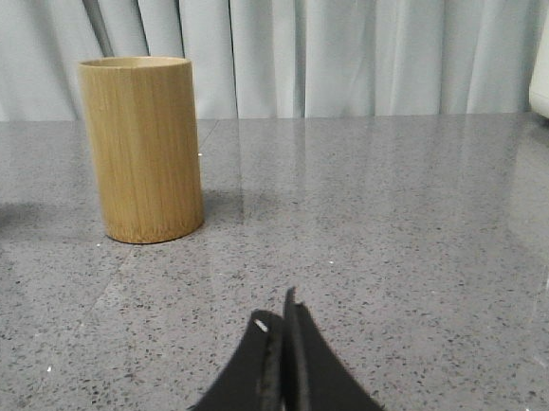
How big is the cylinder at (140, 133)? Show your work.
True span ≈ 14.9 cm
Endpoints: (134, 57), (149, 242)
Apparent span = √((149 - 134)² + (242 - 57)²) = 186 px
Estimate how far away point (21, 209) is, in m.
0.433
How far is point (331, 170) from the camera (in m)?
0.509
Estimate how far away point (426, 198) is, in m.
0.430
